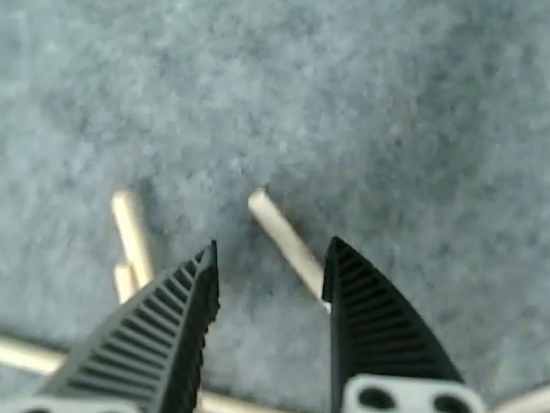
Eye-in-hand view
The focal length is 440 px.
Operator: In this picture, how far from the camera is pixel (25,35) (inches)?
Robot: 4.0 inches
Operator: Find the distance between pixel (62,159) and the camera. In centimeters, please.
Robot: 11.3 centimeters
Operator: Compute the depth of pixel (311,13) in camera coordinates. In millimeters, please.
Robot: 110 millimeters
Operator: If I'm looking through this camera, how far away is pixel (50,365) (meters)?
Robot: 0.130 meters
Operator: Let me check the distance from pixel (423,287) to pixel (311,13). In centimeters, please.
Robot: 9.0 centimeters
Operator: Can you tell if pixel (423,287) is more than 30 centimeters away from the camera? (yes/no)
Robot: No
